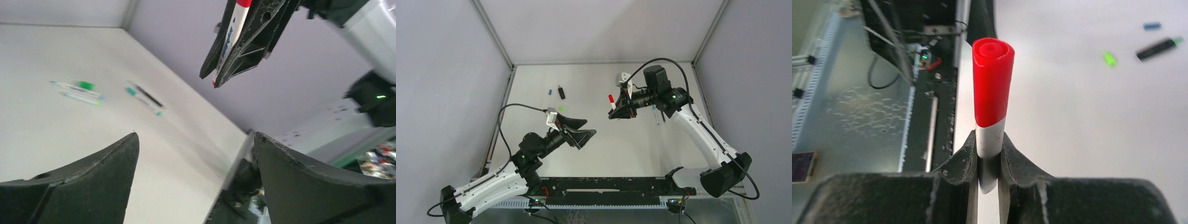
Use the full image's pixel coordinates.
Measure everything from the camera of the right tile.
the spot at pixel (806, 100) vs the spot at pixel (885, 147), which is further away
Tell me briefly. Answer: The spot at pixel (806, 100), by depth.
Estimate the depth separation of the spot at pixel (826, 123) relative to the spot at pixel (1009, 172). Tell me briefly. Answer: 48.7 centimetres more distance.
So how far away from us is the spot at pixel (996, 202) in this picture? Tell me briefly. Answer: It's 40.9 centimetres away.
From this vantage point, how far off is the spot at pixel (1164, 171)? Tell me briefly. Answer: 37.3 centimetres.
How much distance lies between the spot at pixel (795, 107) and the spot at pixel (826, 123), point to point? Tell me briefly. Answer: Roughly 14.7 centimetres in a straight line.
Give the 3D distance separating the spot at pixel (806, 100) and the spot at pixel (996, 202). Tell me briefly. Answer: Around 65.0 centimetres.
